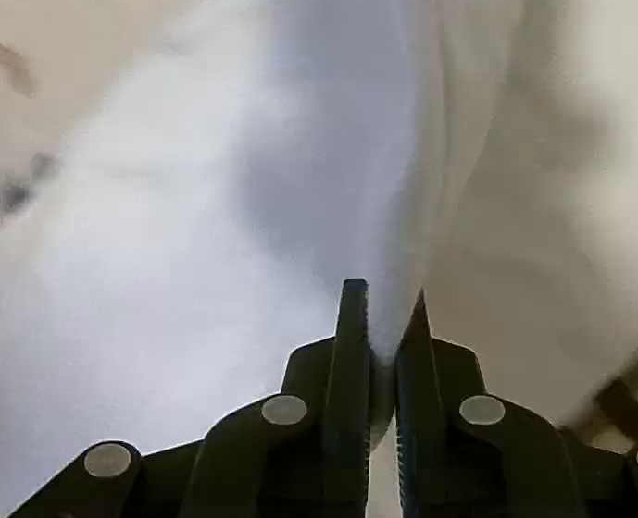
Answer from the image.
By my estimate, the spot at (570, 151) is 17.9 cm from the camera.
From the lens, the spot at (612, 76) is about 17.3 cm away.
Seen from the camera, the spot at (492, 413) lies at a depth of 7.4 cm.
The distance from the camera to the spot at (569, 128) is 17.7 cm.
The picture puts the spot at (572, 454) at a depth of 6.8 cm.
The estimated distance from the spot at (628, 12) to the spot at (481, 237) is 9.9 cm.
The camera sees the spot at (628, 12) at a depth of 16.9 cm.
